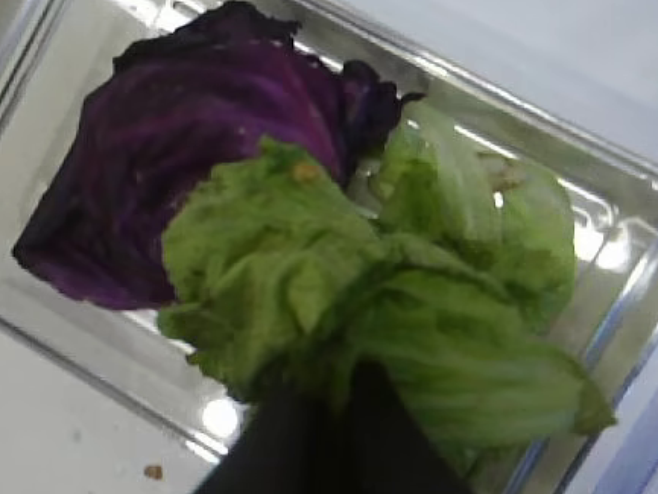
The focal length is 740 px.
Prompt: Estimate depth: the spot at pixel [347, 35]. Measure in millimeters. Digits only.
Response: 255

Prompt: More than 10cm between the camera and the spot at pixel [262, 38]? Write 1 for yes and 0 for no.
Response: 1

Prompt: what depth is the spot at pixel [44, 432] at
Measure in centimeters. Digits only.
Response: 28.1

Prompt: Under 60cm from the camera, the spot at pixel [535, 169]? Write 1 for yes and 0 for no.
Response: 1

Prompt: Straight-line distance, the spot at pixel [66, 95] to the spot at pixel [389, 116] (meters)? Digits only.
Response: 0.125

